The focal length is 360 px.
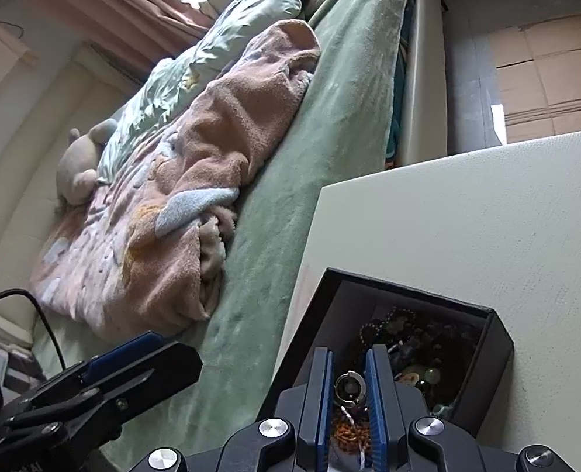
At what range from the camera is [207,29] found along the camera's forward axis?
170.0 centimetres

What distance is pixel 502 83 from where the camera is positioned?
83.2 centimetres

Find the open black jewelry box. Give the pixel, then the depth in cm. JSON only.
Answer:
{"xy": [493, 350], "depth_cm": 13.7}

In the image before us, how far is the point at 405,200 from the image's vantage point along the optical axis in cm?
27.2

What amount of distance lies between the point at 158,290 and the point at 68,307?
705mm

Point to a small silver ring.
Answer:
[348, 386]

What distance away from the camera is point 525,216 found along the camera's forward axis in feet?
0.638

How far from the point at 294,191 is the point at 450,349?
0.256 metres

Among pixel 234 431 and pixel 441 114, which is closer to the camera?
pixel 234 431

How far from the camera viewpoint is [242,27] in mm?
727

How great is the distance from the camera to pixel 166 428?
345 millimetres

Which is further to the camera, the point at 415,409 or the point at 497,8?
the point at 497,8

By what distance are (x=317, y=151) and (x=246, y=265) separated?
0.492 feet

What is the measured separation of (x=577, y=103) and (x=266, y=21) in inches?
29.90

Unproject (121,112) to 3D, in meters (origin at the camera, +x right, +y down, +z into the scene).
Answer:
(-0.848, -0.611, 1.569)

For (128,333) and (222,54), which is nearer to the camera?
(128,333)

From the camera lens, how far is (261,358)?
298mm

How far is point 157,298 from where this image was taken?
0.371 metres

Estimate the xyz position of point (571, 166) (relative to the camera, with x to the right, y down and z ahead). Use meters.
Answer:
(0.183, -0.051, 0.183)
